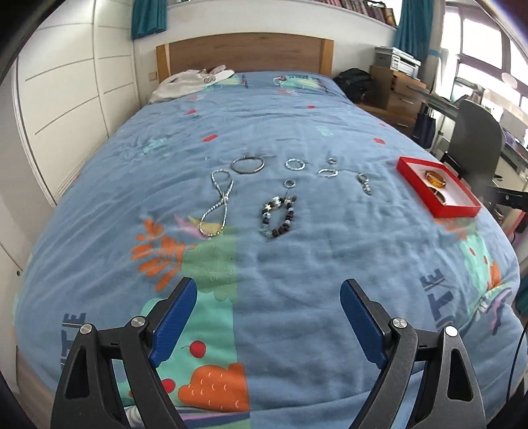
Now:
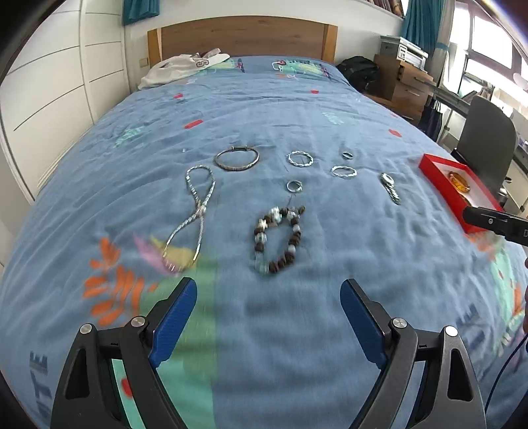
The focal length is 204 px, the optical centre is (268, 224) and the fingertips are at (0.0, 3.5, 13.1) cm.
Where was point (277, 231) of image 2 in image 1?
[277, 211]
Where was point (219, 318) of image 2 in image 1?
[239, 263]
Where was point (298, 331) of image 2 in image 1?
[292, 270]
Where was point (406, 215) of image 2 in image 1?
[375, 202]
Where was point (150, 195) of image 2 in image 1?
[185, 189]
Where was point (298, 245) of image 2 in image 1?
[292, 219]
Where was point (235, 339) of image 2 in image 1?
[249, 276]
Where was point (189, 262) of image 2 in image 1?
[218, 231]
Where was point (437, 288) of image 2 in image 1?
[399, 253]
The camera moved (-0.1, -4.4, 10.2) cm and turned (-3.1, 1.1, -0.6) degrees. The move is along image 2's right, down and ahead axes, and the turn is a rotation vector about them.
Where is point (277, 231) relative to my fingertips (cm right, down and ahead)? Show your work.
Same point in image 1: (277, 211)
Lens distortion: small
Corrected for the turn = (277, 211) rotated by (3.1, -1.1, 0.6) degrees = (273, 200)
Parallax in y = 200 - 231 = -31 px
Pixels from centre = 200 - 224 = -24 px
Depth = (focal length × move down - pixels from centre × move ahead) / parallax = (204 × (-4.4) - (-24) × 10.2) / (-31) = (-897.6 - (-244.8)) / (-31) = -652.8 / (-31) = 21.1 cm
Right of the camera = (x - centre x) × depth / focal length = (277 - 268) × 21.1 / 204 = 0.9 cm
Down from the camera = (y - centre y) × depth / focal length = (231 - 224) × 21.1 / 204 = 0.7 cm
Offset = (right, down, depth) - fingertips = (0.9, 0.7, 21.1) - (0.0, 3.5, 13.1) = (0.9, -2.8, 8.0) cm
Would the fingertips close on that exact spot? no
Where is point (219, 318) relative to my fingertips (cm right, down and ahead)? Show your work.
Same point in image 1: (239, 263)
Lens distortion: too large to triangulate
Depth by eye ≈ 15.5 cm
Right of the camera ≈ -4.1 cm
Down from the camera ≈ 7.9 cm
Offset = (right, down, depth) - fingertips = (-4.1, 7.9, 15.5) - (0.0, 3.5, 13.1) = (-4.1, 4.4, 2.4) cm
Would the fingertips close on that exact spot? no
